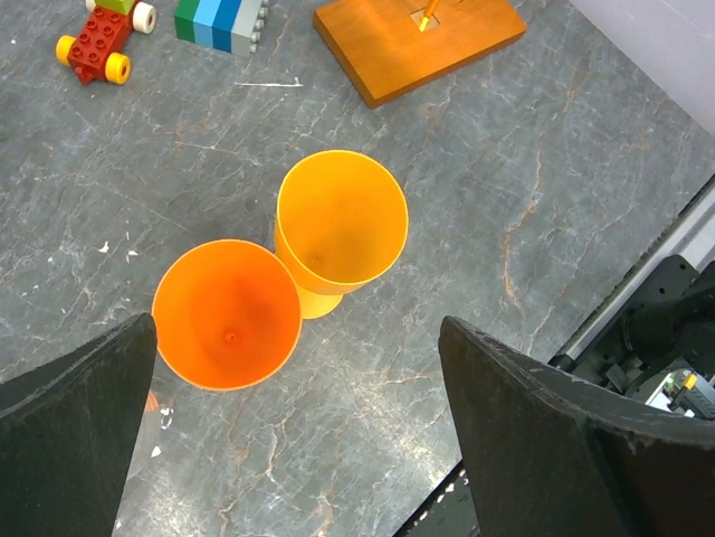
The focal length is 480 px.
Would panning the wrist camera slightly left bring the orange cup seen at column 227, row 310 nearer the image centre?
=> yes
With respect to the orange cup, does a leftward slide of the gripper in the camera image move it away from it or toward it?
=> toward it
